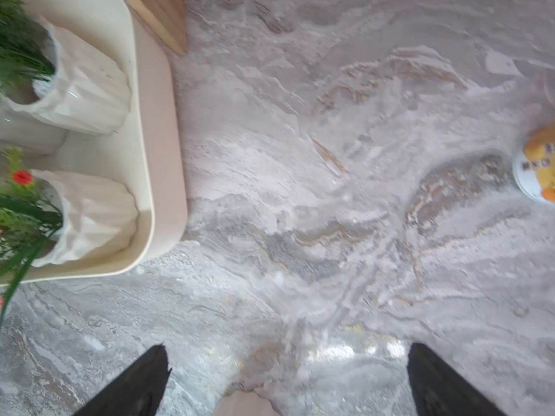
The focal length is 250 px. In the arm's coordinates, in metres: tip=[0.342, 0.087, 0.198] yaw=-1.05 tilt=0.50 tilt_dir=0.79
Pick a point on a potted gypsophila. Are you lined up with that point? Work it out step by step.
Potted gypsophila: pixel (58, 82)
Going straight down, the gripper lands at: (309, 268)
Offset right in the image ≈ -0.230 m
Offset up in the image ≈ 0.166 m
Image right, in the arm's axes = (cos(yaw), sin(yaw)) = (cos(-1.05), sin(-1.05)) = (0.498, -0.867)
Image up, in the arm's axes = (-sin(yaw), cos(yaw)) = (0.867, 0.498)
Move = offset right * image right + offset up * image up = -0.230 * (0.498, -0.867) + 0.166 * (0.867, 0.498) = (0.029, 0.282) m
New position = tip + move = (0.342, 0.087) + (0.029, 0.282) = (0.371, 0.369) m
Distance to move = sqrt(0.029^2 + 0.282^2) = 0.283 m
Lined up (within 0.02 m)? 0.283 >= 0.02, so no
